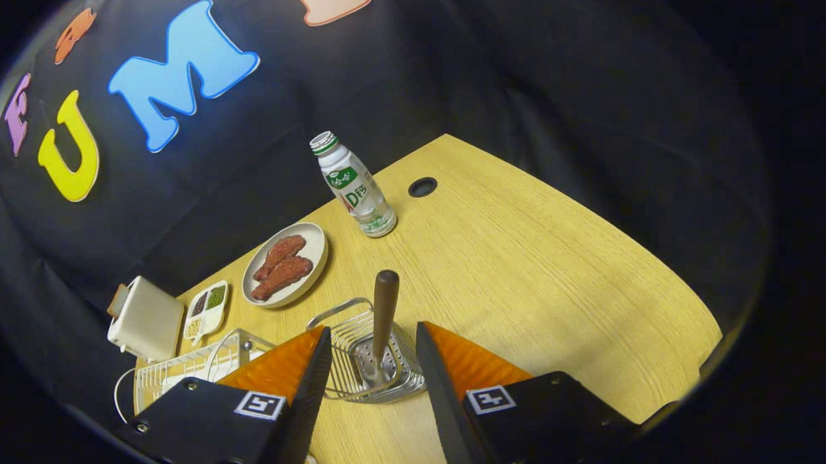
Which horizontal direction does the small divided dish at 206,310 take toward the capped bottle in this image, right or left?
right
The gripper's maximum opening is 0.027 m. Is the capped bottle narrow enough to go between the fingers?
no
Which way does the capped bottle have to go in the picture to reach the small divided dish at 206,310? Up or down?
down
